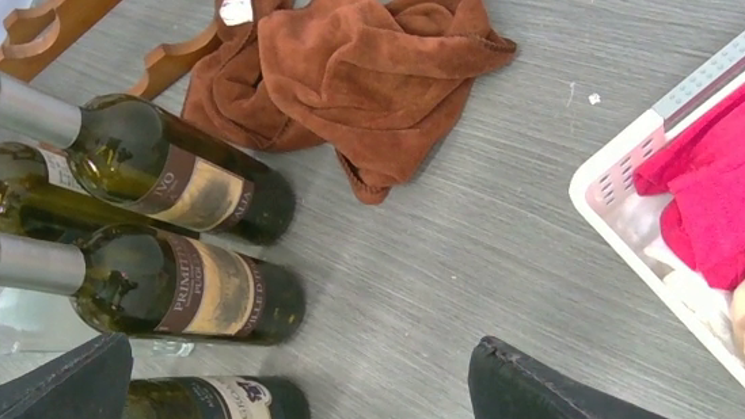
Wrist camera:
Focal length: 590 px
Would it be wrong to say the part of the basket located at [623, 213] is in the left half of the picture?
Yes.

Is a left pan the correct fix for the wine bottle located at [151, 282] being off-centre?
Yes.

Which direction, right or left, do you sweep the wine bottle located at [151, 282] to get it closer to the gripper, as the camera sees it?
Right.

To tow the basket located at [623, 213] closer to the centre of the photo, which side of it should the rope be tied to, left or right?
Left.

